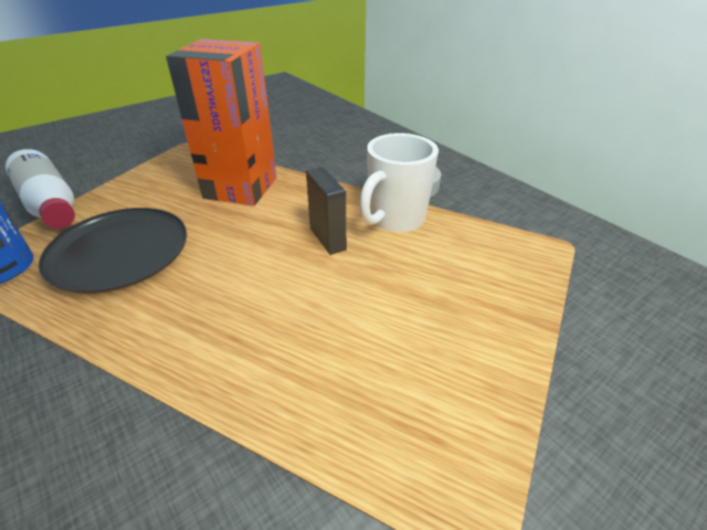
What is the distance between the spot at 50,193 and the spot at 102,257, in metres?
0.101
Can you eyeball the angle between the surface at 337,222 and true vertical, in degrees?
0
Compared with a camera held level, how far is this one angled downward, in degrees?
40
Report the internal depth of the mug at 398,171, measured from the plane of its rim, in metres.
0.080
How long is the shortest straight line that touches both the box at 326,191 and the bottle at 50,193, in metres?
0.252
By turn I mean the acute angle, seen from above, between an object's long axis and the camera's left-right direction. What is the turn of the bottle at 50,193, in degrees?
49
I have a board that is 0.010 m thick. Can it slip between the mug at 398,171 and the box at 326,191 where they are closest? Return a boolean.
true
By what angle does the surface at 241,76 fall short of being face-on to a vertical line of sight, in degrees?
90
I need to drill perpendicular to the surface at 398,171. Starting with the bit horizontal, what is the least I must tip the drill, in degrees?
1
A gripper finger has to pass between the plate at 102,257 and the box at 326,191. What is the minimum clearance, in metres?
0.129
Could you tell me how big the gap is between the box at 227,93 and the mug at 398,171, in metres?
0.131
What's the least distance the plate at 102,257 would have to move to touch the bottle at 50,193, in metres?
0.006
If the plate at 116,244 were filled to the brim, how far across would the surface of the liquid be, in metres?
0.135
